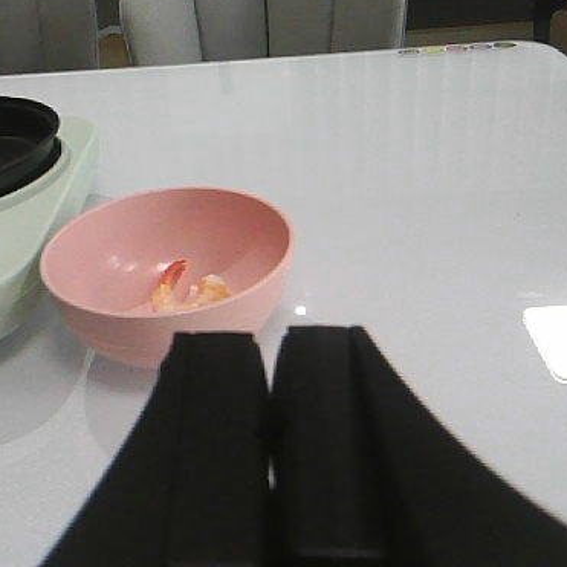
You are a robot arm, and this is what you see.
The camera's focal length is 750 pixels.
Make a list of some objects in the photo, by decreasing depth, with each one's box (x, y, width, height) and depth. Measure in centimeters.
pink bowl: [40, 188, 252, 179], 43.1 cm
orange shrimp: [151, 260, 80, 52], 42.8 cm

